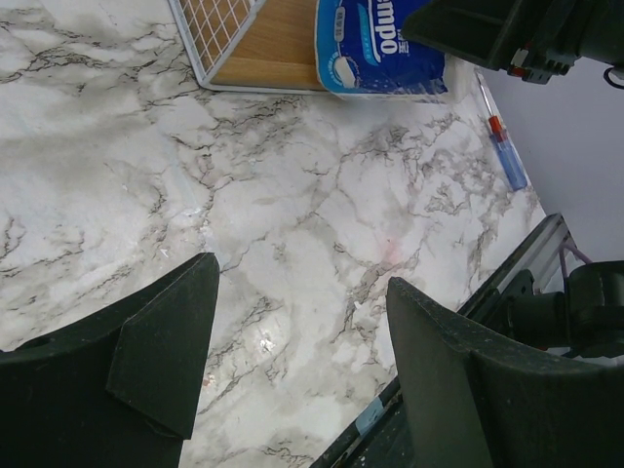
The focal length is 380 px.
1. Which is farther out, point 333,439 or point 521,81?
Point 521,81 is further away.
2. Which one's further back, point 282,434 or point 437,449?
Point 282,434 is more distant.
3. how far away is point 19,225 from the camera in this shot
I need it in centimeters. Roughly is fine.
Looks like 20 centimeters.
